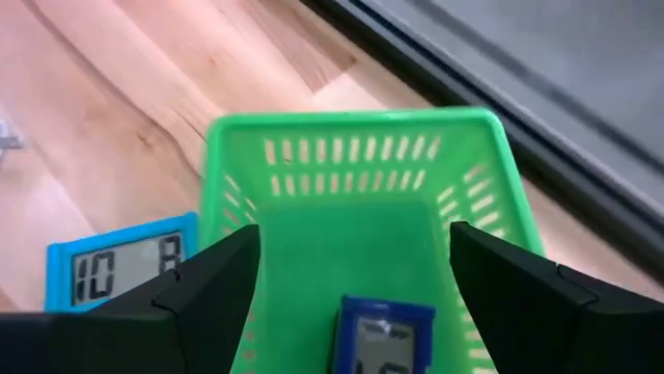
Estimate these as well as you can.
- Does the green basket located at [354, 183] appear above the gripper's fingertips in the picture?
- yes
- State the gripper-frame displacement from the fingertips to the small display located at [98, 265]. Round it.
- 11 centimeters left, then 3 centimeters down, then 3 centimeters forward
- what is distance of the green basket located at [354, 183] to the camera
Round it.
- about 16 centimeters
